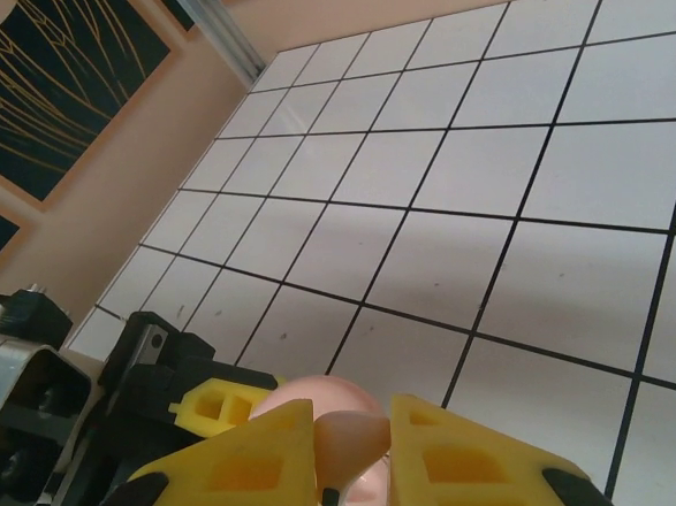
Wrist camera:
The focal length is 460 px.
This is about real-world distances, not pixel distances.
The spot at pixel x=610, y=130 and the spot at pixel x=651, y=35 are 0.110 m apart.
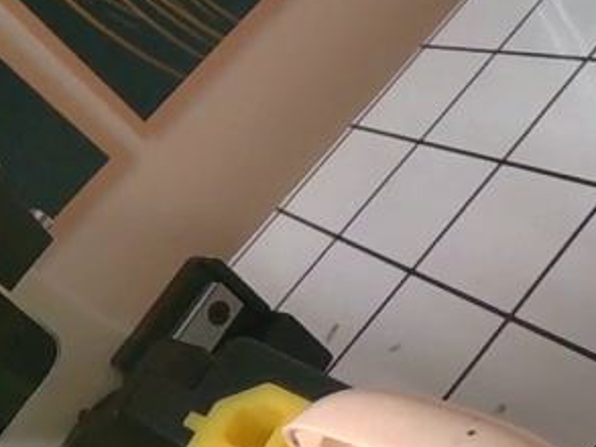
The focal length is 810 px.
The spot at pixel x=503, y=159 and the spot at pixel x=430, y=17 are 0.321 m apart.
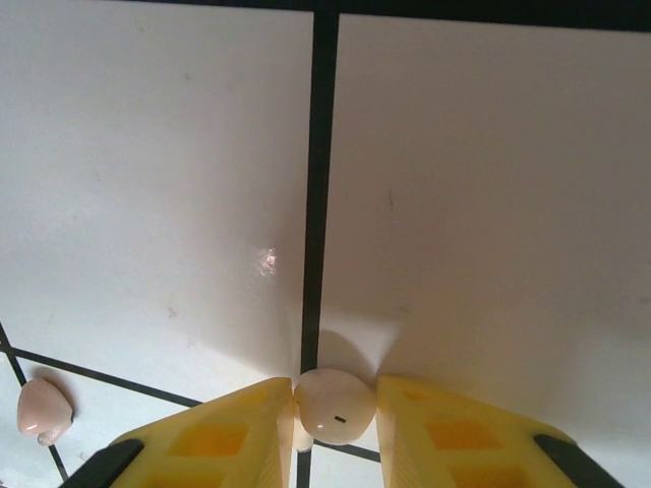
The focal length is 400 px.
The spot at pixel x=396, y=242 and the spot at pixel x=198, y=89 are 0.044 m apart.
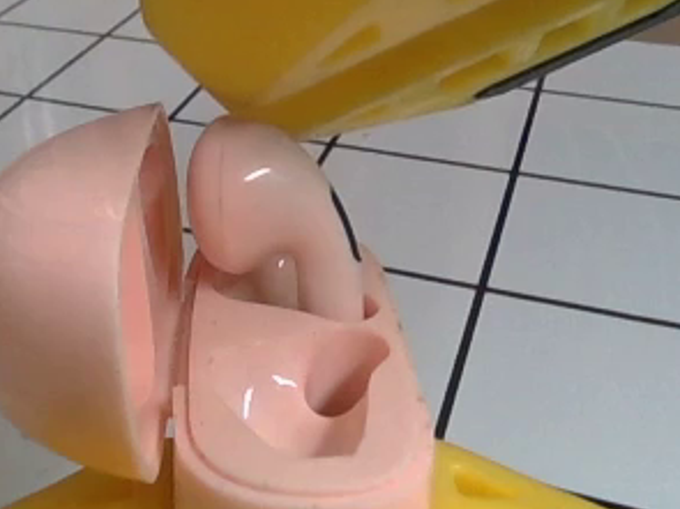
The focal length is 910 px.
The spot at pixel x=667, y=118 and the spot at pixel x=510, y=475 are 0.487 m apart.
